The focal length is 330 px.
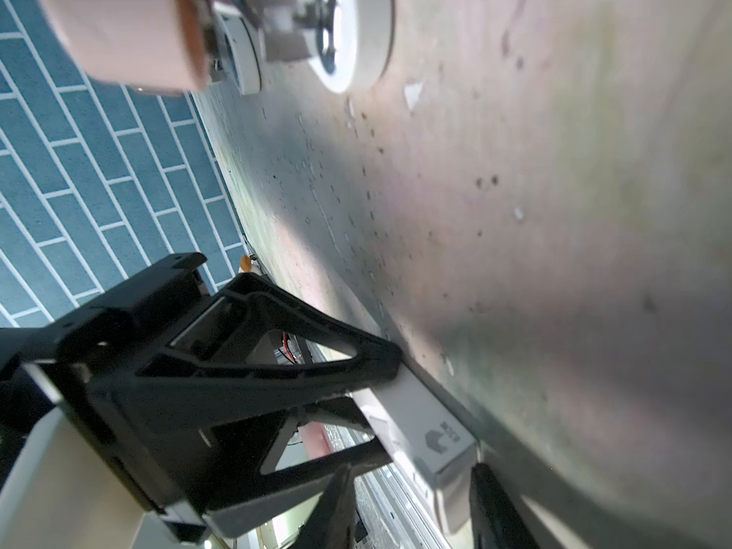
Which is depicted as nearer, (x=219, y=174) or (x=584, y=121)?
(x=584, y=121)

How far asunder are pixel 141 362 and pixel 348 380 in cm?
5.8

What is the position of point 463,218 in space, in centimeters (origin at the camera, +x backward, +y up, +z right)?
(-6.3, 1.0, 1.9)

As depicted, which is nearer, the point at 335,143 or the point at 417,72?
the point at 417,72

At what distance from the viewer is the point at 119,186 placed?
0.626 meters

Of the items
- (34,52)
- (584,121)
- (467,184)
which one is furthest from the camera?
(34,52)

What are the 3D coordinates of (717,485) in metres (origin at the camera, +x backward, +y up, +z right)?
(-0.035, -0.025, 0.044)

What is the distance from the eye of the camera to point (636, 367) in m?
0.040

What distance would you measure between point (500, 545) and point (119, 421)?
0.336 ft

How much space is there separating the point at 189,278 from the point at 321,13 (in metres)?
0.100

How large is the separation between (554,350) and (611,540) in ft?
0.120

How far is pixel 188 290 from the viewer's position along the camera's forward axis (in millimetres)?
133

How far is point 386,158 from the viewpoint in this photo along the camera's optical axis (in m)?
0.083

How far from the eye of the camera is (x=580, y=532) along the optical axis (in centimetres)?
6.0

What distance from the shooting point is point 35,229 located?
1.963 ft

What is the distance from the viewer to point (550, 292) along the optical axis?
0.049 m

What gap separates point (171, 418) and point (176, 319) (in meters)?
0.035

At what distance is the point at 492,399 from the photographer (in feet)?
0.245

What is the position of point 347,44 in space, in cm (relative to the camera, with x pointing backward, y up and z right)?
(-6.6, 4.1, -0.3)

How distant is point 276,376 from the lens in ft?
0.340

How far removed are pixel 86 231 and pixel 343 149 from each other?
693 mm

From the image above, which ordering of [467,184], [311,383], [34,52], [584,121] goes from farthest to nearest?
1. [34,52]
2. [311,383]
3. [467,184]
4. [584,121]

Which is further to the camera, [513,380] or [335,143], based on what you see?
[335,143]
